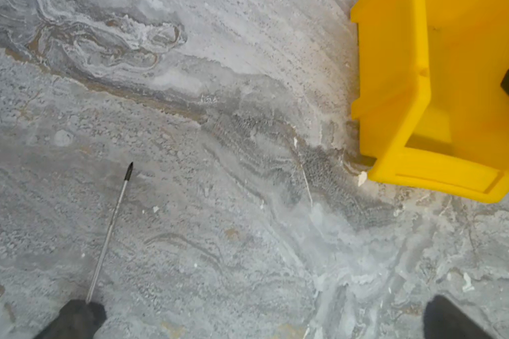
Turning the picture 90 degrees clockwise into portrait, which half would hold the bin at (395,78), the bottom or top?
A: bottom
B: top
A
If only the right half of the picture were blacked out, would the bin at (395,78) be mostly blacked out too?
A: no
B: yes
B
